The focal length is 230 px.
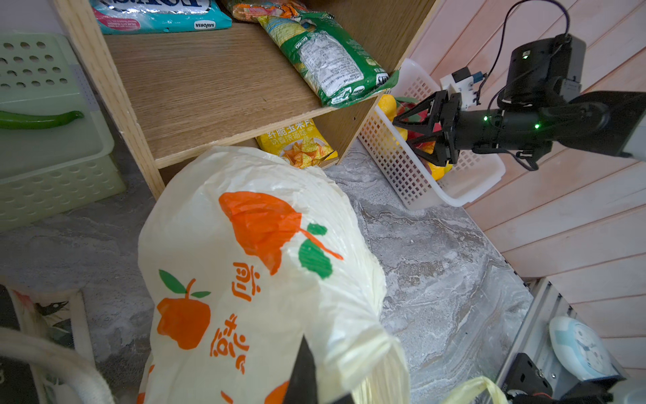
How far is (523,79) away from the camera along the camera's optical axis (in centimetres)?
29.9

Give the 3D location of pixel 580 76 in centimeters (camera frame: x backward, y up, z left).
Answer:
(-27.8, 15.3, -32.6)

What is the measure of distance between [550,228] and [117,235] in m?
0.804

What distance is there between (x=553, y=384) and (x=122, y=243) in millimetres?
741

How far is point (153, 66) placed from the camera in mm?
213

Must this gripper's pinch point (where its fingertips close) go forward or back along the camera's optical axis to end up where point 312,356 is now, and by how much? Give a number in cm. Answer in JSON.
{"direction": "back", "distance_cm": 2.0}

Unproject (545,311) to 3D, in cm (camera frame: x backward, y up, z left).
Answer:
(-48.5, -20.8, -49.7)

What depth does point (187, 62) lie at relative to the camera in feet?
0.750

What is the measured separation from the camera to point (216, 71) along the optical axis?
0.775 feet

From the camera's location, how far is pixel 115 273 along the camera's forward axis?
0.276 m

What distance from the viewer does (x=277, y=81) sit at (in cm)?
26.0

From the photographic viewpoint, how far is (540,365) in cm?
41.9

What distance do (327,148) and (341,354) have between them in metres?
0.375

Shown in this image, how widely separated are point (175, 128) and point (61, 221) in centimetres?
23.2

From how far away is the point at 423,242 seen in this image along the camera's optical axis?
0.458 metres

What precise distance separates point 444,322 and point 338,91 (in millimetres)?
395

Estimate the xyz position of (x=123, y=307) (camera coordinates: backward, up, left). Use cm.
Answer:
(-26.5, -10.8, 22.7)

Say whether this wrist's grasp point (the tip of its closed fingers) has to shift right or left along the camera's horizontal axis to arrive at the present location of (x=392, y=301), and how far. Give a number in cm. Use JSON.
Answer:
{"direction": "right", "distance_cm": 12.9}

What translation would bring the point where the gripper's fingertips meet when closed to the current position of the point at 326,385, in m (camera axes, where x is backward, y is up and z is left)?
(0.030, 0.004, -0.004)

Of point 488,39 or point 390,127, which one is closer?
point 390,127

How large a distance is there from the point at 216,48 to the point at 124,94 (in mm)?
166

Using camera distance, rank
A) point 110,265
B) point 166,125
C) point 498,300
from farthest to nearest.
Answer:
1. point 498,300
2. point 110,265
3. point 166,125

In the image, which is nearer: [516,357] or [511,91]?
[511,91]

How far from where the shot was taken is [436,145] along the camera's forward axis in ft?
1.264

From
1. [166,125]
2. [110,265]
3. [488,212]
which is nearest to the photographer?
[166,125]

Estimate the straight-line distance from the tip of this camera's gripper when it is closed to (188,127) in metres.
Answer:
0.192

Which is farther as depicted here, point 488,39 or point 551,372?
point 488,39
